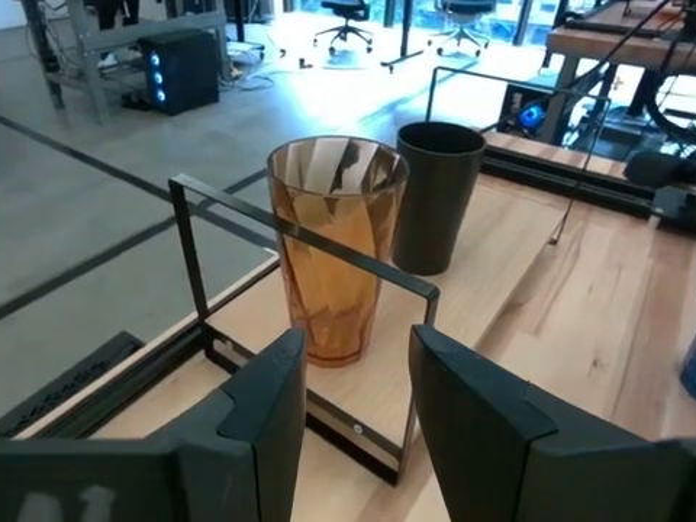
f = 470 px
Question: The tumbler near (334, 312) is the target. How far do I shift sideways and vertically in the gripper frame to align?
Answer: Right: 0.5 cm; down: 8.6 cm.

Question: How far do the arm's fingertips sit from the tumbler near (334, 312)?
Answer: About 21.7 cm.

